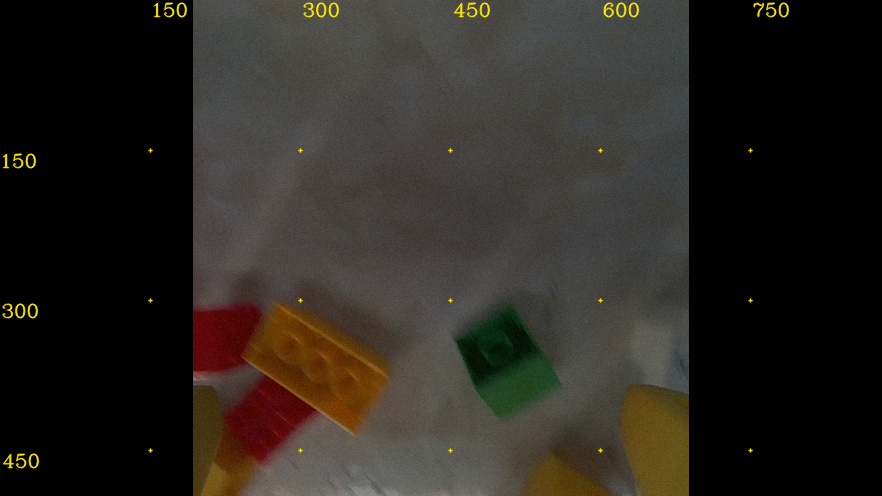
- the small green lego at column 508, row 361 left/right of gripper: right
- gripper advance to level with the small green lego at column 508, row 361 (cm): 6.4
